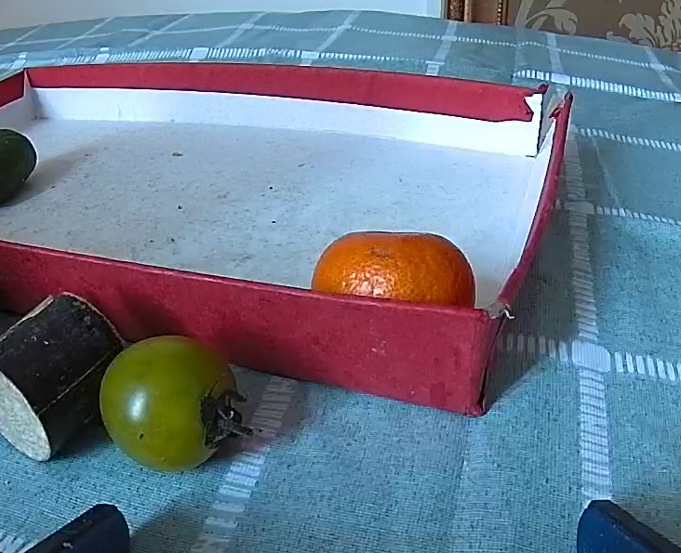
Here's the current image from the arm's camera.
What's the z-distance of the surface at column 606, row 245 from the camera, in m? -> 0.264 m
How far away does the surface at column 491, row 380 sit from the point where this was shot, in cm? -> 19.6 cm
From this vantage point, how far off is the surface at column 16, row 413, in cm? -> 16.2 cm
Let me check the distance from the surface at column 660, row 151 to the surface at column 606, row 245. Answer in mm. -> 128 mm
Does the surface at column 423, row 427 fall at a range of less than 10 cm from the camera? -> no
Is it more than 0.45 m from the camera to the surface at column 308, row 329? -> no
